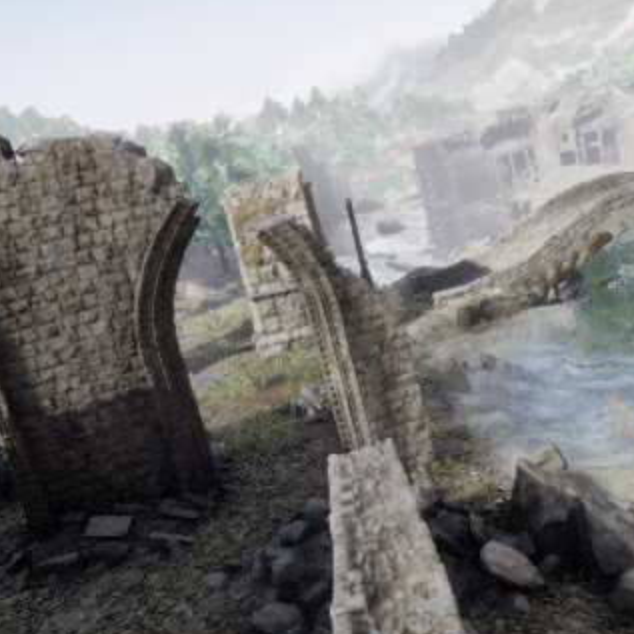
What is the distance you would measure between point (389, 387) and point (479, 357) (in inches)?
327

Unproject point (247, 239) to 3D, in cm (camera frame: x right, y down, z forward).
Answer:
(-226, -273, 2230)

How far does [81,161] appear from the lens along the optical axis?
1126 centimetres

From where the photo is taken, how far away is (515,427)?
15688 mm

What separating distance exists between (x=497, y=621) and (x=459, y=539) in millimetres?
1601

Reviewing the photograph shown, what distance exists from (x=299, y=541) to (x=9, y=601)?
188 inches

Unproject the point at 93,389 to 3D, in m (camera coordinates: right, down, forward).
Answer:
(-3.91, 1.24, 12.20)

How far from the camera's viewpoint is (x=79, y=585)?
11.0m

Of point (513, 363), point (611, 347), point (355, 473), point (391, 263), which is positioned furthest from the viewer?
point (391, 263)

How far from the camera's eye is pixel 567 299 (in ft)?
83.5

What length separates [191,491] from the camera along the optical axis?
41.5ft

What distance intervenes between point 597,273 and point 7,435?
28.4 metres

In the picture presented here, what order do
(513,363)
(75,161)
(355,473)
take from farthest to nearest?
(513,363) → (75,161) → (355,473)

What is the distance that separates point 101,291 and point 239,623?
5961 mm

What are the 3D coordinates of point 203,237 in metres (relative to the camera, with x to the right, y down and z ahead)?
(-6.81, -5.08, 40.76)

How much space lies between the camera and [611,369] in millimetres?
20000

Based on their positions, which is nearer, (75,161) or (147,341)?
(75,161)

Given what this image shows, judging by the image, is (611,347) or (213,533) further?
(611,347)

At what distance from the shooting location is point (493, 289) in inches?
986

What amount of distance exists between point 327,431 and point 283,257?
538cm

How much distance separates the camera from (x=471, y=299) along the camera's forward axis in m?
23.4

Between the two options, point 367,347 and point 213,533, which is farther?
point 367,347

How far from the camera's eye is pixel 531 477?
1059cm
